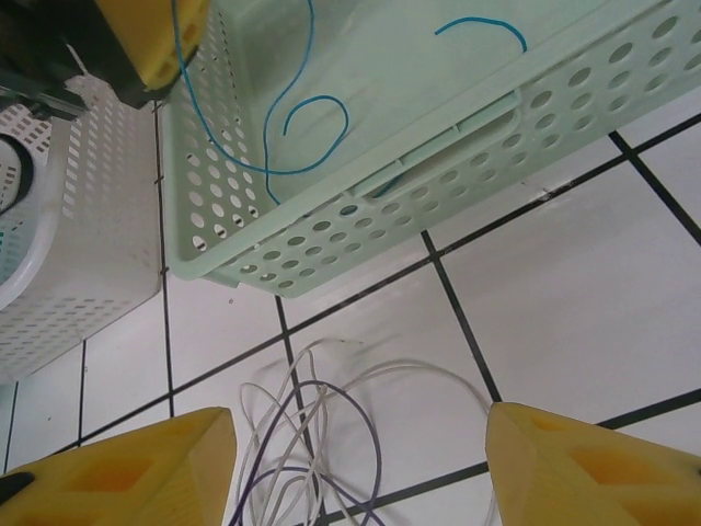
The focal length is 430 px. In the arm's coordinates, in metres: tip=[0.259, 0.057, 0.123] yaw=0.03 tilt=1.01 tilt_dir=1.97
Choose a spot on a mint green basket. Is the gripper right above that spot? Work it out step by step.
Mint green basket: at (458, 112)
Spot straight below the gripper: (495, 447)
Offset right in the image: about 0.025 m (as if seen from straight overhead; perspective puts the point's pixel left of the landing spot)
Offset up in the image: about 0.103 m
Image right, in the arm's axes = (cos(yaw), sin(yaw)) = (cos(0.03), sin(0.03)) = (1.000, 0.030)
Image up, in the arm's axes = (-sin(yaw), cos(yaw)) = (-0.030, 1.000)
Move = offset right * image right + offset up * image up = 0.025 * (1.000, 0.030) + 0.103 * (-0.030, 1.000) = (0.022, 0.104) m
New position = tip + move = (0.259, 0.057) + (0.022, 0.104) = (0.281, 0.161) m
Length of the move = sqrt(0.022^2 + 0.104^2) = 0.106 m
Lined up (within 0.02 m)? 0.106 >= 0.02, so no
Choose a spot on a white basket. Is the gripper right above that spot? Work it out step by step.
White basket: at (79, 249)
Spot straight below the gripper: (495, 447)
Offset right in the image: about -0.208 m
Offset up in the image: about 0.115 m
Image right, in the arm's axes = (cos(yaw), sin(yaw)) = (cos(0.03), sin(0.03)) = (1.000, 0.030)
Image up, in the arm's axes = (-sin(yaw), cos(yaw)) = (-0.030, 1.000)
Move = offset right * image right + offset up * image up = -0.208 * (1.000, 0.030) + 0.115 * (-0.030, 1.000) = (-0.211, 0.109) m
New position = tip + move = (0.259, 0.057) + (-0.211, 0.109) = (0.048, 0.166) m
Length of the move = sqrt((-0.211)^2 + 0.109^2) = 0.237 m
Lined up (within 0.02 m)? 0.237 >= 0.02, so no
